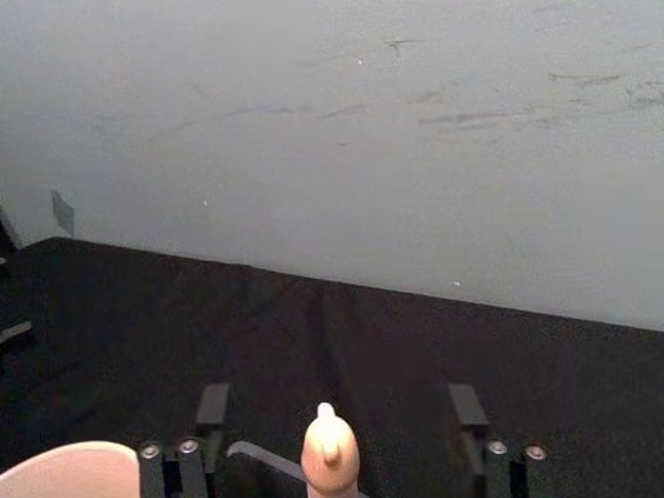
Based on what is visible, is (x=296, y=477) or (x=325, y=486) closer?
(x=325, y=486)

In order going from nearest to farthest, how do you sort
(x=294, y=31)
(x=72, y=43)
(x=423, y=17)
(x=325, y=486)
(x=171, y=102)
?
(x=325, y=486) < (x=423, y=17) < (x=294, y=31) < (x=171, y=102) < (x=72, y=43)

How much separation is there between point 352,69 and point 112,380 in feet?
1.126

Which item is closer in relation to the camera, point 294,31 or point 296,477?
point 296,477

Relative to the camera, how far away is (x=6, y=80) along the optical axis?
2.325 ft

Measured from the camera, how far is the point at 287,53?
446 mm

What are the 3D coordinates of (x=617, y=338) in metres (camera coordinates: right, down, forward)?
(0.201, 0.063, 0.390)

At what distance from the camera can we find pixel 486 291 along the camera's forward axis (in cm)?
46.4

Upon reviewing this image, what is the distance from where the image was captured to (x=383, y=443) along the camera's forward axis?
14.22 inches

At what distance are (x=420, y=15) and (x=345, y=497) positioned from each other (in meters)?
0.319

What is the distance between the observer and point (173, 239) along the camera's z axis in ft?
2.252

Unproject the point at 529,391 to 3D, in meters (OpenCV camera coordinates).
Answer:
(0.131, 0.095, 0.369)

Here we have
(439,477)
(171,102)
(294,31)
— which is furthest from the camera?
(171,102)

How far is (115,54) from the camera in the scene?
0.564 m

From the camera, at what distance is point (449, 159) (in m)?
0.419

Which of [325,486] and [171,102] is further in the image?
[171,102]

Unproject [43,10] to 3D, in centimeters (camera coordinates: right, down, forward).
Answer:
(-32.5, -26.9, 58.8)

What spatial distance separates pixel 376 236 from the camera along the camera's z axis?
49.9 centimetres

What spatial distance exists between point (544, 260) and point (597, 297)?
0.046 meters

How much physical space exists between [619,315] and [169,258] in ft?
1.635

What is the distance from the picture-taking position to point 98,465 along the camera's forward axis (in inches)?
11.96

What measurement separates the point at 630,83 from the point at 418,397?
0.243 metres

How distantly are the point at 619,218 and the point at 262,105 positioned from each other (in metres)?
0.304
